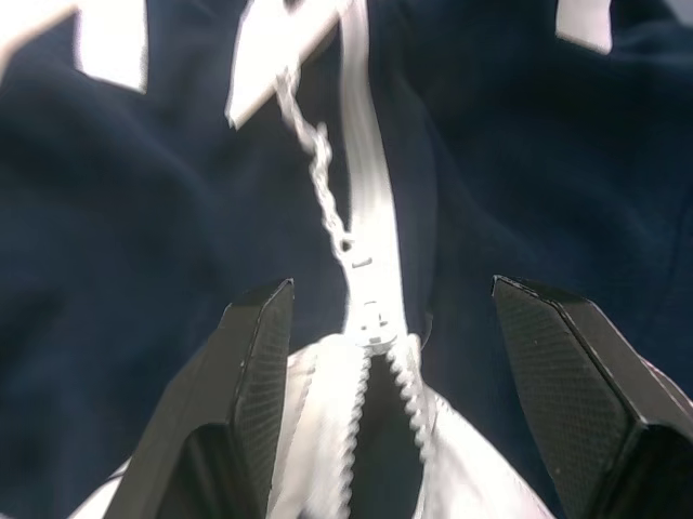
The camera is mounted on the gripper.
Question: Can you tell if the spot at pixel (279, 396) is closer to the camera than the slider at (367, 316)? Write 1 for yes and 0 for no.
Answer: 1

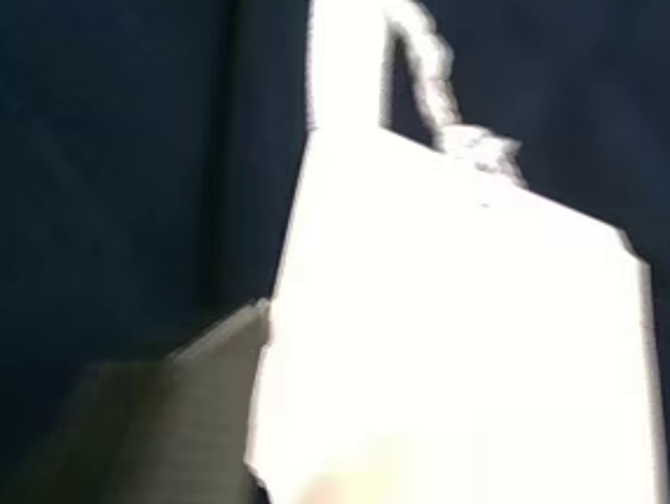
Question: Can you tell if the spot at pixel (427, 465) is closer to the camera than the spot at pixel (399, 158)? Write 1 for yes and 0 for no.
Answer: 1

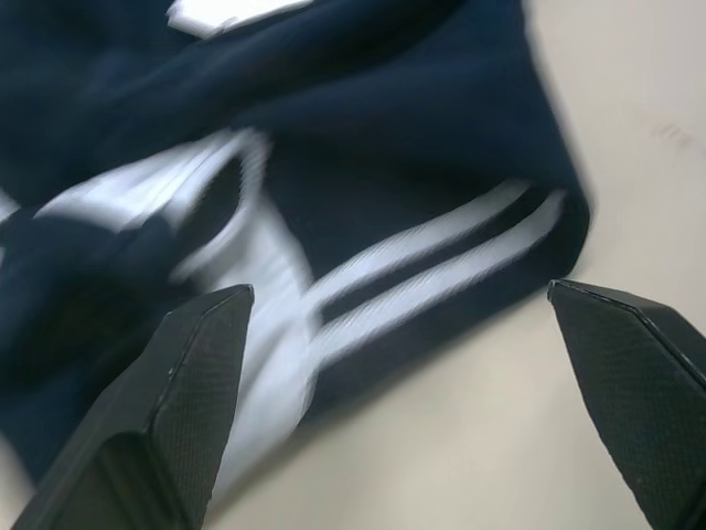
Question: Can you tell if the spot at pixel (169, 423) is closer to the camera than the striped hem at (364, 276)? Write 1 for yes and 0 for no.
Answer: 1

